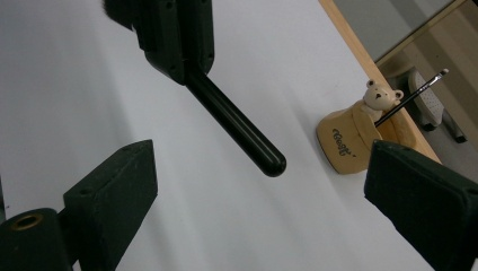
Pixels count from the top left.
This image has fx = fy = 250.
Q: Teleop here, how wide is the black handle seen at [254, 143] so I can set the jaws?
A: approx. 1 cm
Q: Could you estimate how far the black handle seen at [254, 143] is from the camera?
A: approx. 11 cm
